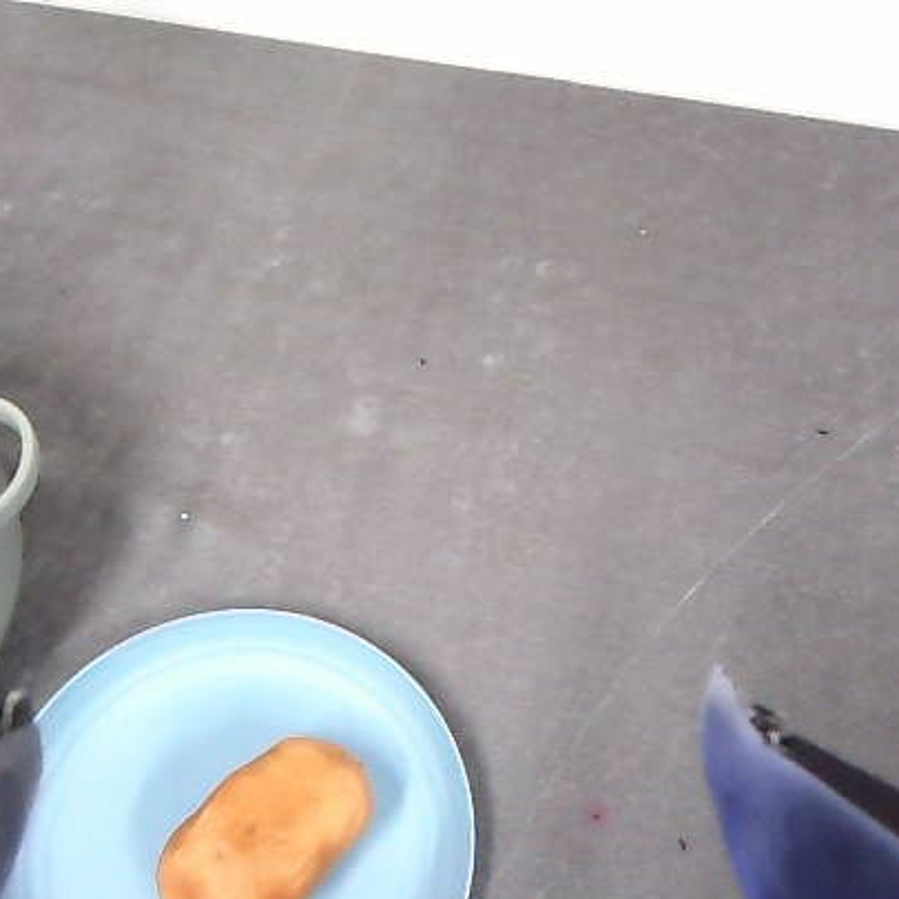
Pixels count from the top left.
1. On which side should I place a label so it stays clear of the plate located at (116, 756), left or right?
right
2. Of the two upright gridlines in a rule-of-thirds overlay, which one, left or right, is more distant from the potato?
right
